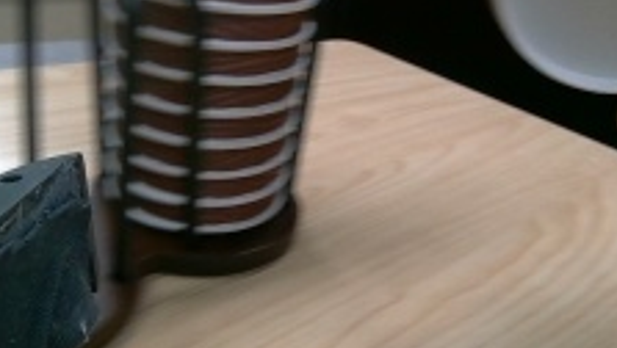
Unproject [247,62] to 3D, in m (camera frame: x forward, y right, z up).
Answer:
(0.236, -0.024, 0.044)

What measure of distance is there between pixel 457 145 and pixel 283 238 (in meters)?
0.226

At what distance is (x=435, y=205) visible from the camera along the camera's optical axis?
370mm

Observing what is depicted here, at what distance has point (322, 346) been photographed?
0.800 ft

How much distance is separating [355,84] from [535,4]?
1.392 feet

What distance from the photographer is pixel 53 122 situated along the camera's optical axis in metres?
0.386

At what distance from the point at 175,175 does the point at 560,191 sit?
11.18 inches

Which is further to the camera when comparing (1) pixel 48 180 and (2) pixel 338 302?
(2) pixel 338 302

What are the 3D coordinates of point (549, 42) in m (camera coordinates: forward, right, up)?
(0.143, 0.058, 0.032)

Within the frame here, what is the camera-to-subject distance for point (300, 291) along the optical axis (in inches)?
10.76

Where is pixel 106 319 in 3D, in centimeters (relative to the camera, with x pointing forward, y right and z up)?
(22.4, -7.4, -5.3)

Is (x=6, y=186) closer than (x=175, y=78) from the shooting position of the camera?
Yes

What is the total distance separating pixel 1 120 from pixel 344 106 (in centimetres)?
25.5

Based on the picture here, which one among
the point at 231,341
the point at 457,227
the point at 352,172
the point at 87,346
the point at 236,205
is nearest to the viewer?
the point at 87,346

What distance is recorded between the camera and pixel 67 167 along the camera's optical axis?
85 mm

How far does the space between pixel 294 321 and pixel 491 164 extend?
244mm

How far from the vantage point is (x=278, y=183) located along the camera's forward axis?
287 mm

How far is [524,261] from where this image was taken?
32.6cm

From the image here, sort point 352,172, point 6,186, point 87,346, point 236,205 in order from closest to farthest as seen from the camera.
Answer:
point 6,186
point 87,346
point 236,205
point 352,172

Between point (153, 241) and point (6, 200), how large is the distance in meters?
0.198

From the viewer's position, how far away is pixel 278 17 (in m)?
0.234

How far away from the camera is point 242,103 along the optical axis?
0.802 feet

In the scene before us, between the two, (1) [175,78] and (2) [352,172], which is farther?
(2) [352,172]
